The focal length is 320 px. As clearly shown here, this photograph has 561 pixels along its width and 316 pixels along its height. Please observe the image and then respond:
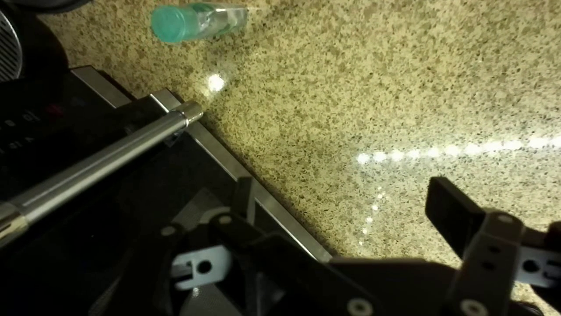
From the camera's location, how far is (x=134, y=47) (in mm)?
352

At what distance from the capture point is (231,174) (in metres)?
0.354

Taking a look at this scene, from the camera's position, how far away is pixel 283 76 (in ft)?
1.066

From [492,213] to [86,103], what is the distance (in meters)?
0.335

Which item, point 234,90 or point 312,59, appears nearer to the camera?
point 312,59

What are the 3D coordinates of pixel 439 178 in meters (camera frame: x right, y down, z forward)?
(0.075, 0.009, 0.153)

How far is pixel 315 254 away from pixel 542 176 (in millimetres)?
242

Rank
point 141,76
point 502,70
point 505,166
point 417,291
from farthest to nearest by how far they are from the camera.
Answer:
point 141,76 → point 505,166 → point 502,70 → point 417,291

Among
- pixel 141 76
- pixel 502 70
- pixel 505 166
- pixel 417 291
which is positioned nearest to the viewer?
pixel 417 291

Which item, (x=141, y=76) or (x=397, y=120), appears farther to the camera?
(x=141, y=76)

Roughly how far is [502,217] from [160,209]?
0.825 feet

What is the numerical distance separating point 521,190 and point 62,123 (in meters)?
0.429

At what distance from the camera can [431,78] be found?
0.293m

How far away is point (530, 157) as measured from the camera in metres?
0.300

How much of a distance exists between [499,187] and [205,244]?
1.045 ft

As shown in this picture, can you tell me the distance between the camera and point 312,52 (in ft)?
1.012

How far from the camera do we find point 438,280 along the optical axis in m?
0.089

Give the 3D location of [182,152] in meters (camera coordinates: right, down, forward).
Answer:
(-0.101, -0.007, 0.327)

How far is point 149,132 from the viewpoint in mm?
264

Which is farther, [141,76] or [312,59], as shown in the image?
[141,76]

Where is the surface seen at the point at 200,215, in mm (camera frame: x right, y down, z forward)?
(-80, 56, 314)

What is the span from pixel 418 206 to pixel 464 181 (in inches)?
2.04

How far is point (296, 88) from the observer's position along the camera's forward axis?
327 millimetres
